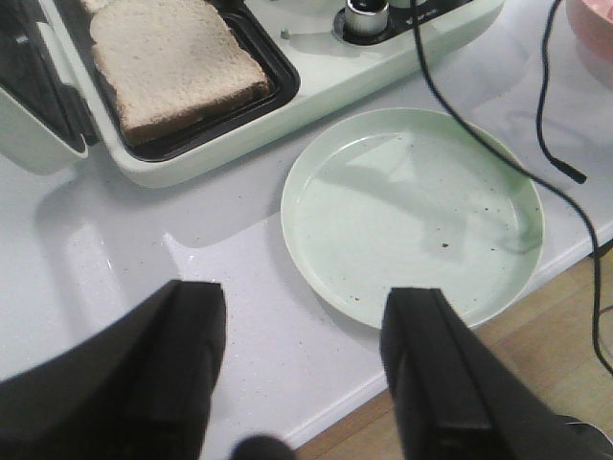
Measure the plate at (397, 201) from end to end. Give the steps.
True size ~ 18.2 cm
Edges: (309, 145), (508, 304)
Size in pixels = sqrt((508 - 309)**2 + (304 - 145)**2) = 255 px
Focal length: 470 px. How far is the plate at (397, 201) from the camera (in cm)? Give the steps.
Distance from the camera = focal length * true size / size in pixels = 470 * 18.2 / 255 = 33.5 cm
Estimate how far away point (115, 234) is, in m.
0.364
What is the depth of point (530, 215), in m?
0.339
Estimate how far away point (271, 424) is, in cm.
29.4
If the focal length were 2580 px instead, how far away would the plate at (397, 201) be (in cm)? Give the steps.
Distance from the camera = focal length * true size / size in pixels = 2580 * 18.2 / 255 = 184.1 cm
